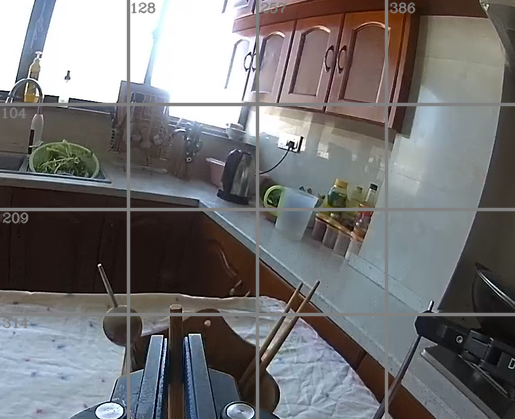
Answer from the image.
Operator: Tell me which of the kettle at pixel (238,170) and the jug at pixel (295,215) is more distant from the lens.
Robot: The kettle, by depth.
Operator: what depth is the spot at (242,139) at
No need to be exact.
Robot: Maybe 7 feet.
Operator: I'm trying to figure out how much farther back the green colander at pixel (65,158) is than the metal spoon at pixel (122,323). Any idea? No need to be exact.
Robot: The green colander at pixel (65,158) is farther by 3 feet.
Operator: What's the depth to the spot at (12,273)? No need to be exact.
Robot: Around 3 feet.
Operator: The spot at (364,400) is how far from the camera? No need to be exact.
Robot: Approximately 2 feet.
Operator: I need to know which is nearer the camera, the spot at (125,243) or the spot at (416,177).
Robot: The nearer one is the spot at (416,177).
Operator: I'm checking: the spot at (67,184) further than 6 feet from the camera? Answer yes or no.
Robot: no
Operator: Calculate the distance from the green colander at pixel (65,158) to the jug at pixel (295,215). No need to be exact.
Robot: About 3 feet apart.
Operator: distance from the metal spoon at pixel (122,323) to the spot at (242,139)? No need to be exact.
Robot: I'd say 7 feet.
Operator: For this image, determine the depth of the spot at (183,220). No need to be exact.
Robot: That's 5 feet.
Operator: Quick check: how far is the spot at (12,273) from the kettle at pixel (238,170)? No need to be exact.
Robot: I get 3 feet.
